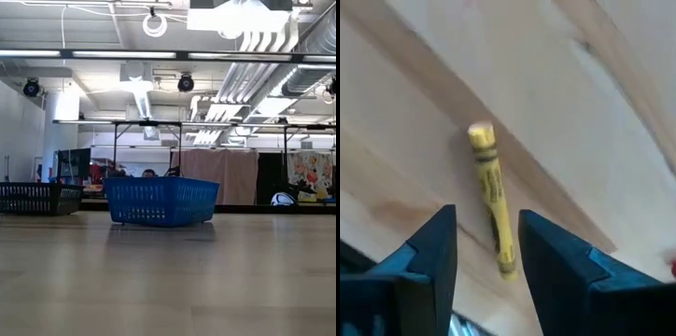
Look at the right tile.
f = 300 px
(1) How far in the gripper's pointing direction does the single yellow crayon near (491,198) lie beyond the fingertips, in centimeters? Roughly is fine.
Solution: 1 centimeter in the pointing direction.
